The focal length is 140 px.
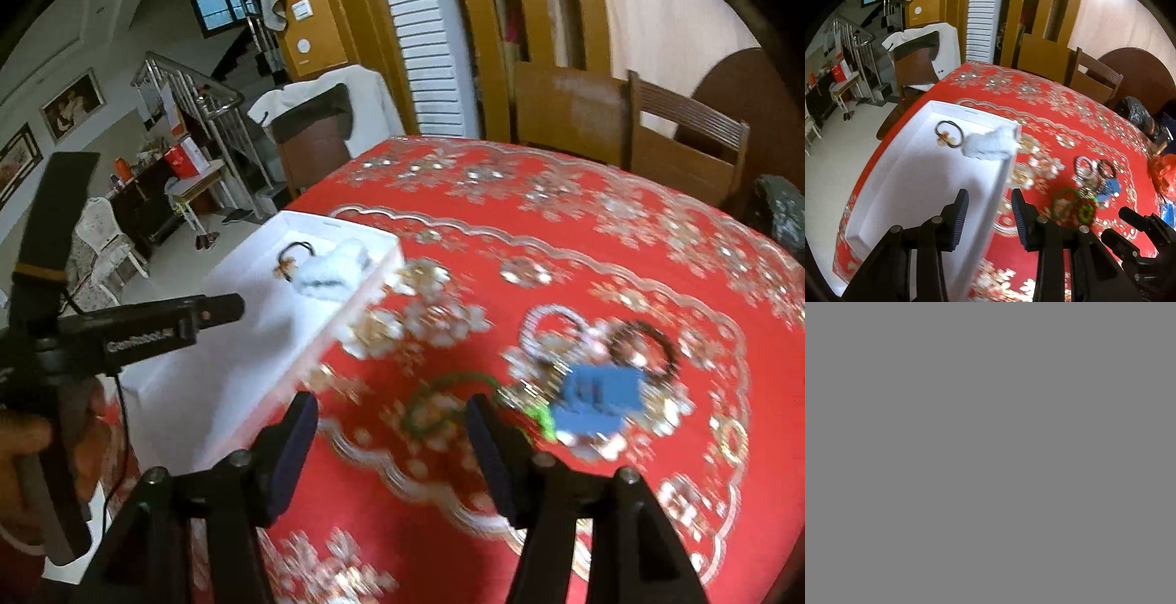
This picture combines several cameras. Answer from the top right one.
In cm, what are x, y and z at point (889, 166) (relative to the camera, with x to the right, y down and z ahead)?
(-18.9, 1.9, 21.6)

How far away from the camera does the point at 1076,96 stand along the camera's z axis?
45.4 centimetres

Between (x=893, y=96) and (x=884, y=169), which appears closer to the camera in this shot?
(x=884, y=169)

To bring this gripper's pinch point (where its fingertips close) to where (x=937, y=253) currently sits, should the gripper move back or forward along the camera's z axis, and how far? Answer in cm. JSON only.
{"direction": "back", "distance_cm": 7.8}

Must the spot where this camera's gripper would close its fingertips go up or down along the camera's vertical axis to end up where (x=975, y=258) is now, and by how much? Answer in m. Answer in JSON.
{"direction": "down", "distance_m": 0.098}

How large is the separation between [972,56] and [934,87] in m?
0.753

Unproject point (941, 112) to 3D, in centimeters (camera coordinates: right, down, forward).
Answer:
(-11.2, -9.8, 30.1)

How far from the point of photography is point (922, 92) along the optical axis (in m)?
0.927

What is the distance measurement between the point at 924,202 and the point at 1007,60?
1.039 m

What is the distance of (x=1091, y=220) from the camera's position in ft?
0.665

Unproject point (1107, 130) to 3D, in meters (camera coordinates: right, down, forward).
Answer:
(0.407, -0.087, 0.368)

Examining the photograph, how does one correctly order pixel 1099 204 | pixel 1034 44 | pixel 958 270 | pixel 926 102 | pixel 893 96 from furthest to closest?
pixel 893 96
pixel 1034 44
pixel 926 102
pixel 1099 204
pixel 958 270

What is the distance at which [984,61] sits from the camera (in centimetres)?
91.2

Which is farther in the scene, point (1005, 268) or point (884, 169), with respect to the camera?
point (884, 169)

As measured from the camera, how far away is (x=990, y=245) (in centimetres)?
17.9

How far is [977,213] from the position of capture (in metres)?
0.200

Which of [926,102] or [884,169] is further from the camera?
[926,102]

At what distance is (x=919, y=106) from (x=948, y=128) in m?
0.129

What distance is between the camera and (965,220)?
0.632ft

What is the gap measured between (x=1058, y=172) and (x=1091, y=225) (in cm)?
13.2

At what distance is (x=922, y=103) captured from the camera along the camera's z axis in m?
0.330

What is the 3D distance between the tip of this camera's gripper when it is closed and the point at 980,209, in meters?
0.088

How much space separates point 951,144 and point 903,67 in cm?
88.7

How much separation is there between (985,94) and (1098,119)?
1.347ft

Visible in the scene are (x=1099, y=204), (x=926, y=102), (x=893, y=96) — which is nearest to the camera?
(x=1099, y=204)

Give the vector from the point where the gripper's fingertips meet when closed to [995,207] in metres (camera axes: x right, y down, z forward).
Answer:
(0.006, 0.038, 0.061)

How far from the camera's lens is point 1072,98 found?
438 mm
